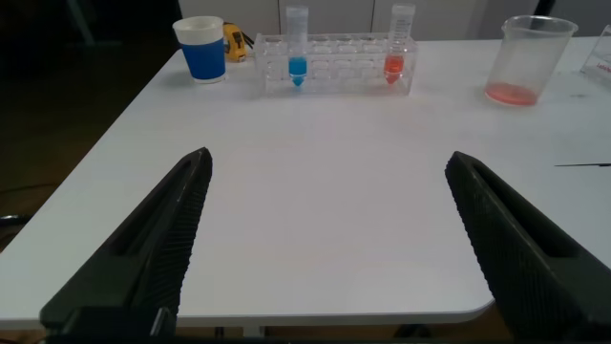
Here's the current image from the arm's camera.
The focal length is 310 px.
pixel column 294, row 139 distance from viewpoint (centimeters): 39.5
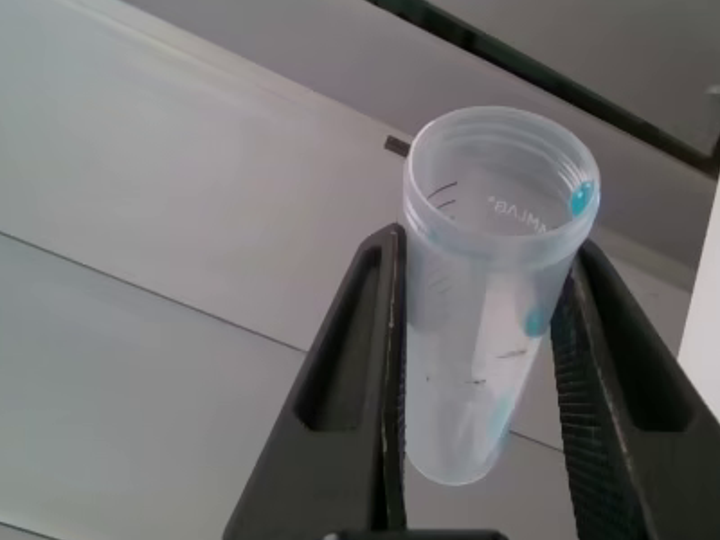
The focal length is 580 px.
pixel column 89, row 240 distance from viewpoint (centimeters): 99.9
